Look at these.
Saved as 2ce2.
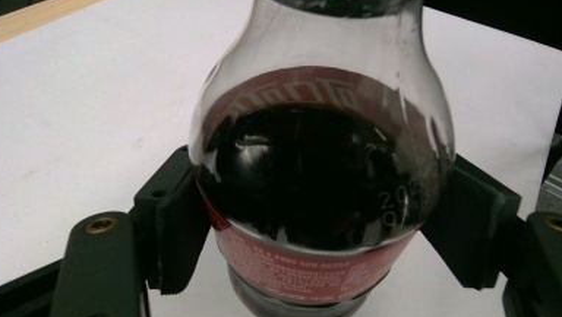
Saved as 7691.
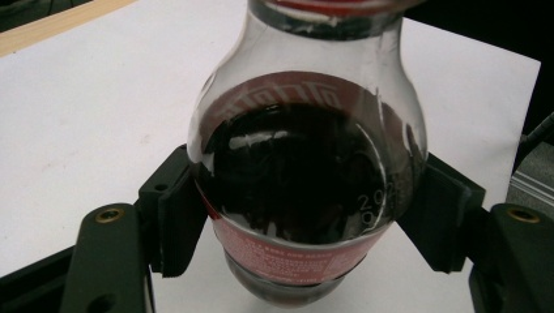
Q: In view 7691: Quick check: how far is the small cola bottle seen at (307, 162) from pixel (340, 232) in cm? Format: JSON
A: {"value_cm": 2.0}
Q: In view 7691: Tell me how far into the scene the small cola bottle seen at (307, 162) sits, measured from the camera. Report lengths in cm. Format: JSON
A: {"value_cm": 6.6}
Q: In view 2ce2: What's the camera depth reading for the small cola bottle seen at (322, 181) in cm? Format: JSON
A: {"value_cm": 6.7}
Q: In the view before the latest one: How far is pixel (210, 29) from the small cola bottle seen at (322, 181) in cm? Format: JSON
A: {"value_cm": 33.3}
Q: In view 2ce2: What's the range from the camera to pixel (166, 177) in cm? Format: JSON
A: {"value_cm": 8.5}
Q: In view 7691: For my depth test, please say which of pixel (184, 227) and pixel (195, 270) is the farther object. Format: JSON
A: {"value": "pixel (195, 270)"}
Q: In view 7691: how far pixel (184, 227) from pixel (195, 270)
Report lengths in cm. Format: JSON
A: {"value_cm": 11.6}
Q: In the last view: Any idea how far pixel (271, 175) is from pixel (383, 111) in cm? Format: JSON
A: {"value_cm": 3.1}
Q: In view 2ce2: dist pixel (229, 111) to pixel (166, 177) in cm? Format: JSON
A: {"value_cm": 2.7}
